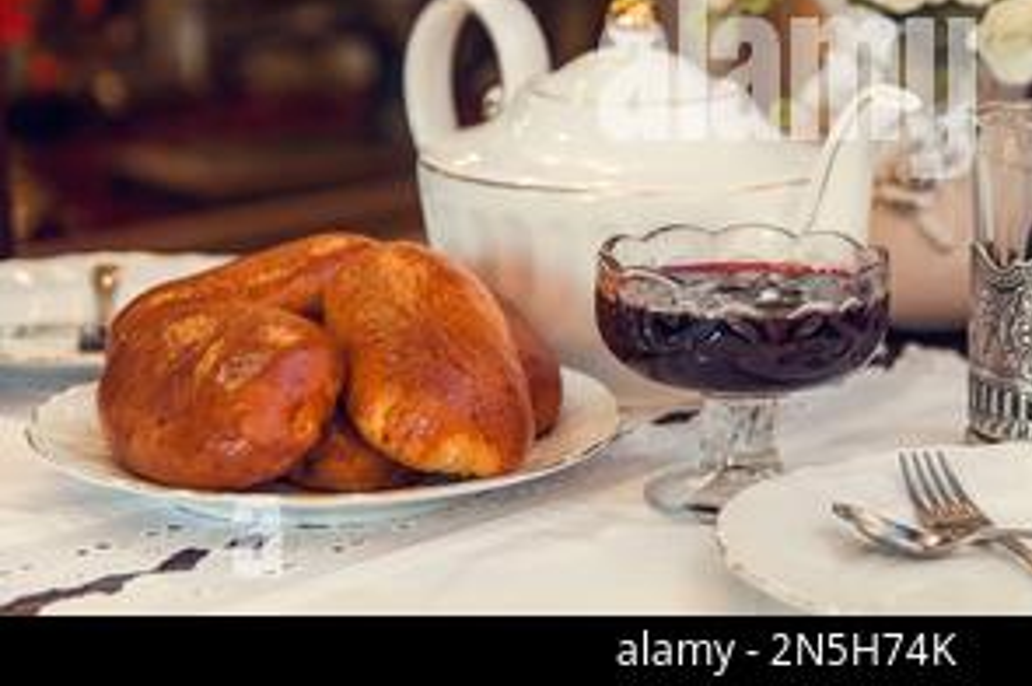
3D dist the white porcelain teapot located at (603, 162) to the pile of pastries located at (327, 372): 0.20 m.
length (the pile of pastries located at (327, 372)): 0.16 m.
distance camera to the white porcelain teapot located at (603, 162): 1.51 m.
